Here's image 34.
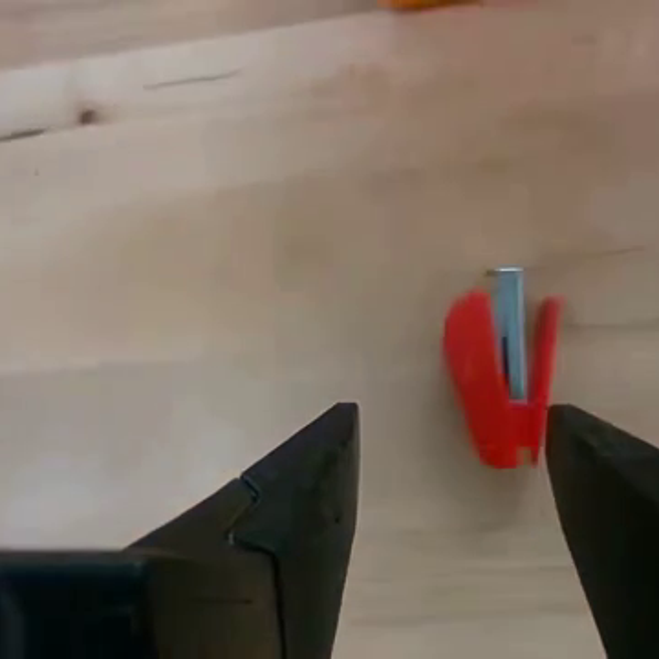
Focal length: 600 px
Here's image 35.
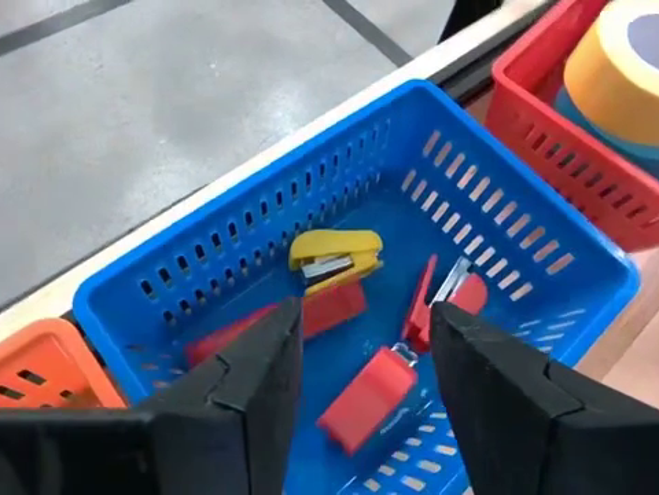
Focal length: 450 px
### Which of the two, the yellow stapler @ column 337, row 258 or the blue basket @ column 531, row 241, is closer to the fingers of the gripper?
the yellow stapler

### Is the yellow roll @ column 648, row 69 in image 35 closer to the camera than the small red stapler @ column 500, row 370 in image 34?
no

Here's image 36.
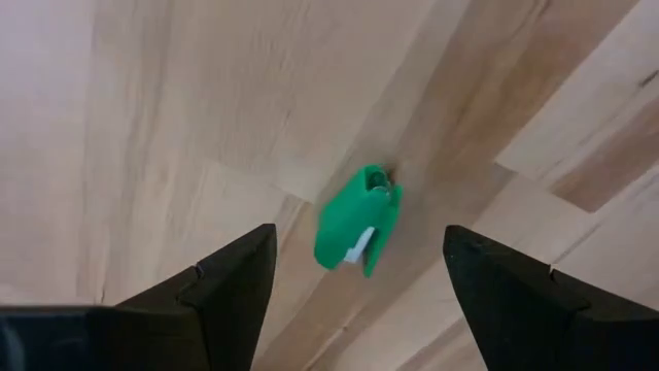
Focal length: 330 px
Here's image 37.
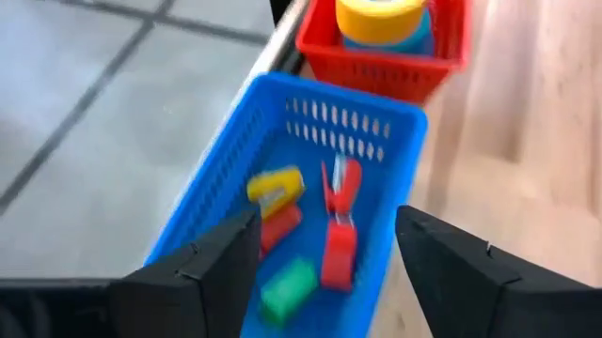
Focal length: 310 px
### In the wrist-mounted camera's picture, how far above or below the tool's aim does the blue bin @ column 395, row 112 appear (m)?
0.03 m up

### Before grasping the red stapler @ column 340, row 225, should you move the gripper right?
yes

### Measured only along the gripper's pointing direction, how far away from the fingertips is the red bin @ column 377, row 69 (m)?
0.12 m

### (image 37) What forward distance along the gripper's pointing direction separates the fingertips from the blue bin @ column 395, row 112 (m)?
0.08 m

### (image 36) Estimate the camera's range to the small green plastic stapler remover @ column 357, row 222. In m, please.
0.11 m

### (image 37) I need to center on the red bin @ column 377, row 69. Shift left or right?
right

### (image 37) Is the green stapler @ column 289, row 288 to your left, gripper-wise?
yes

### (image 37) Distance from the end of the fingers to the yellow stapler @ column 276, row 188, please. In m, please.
0.09 m

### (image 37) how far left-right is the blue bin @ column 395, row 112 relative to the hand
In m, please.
0.04 m right

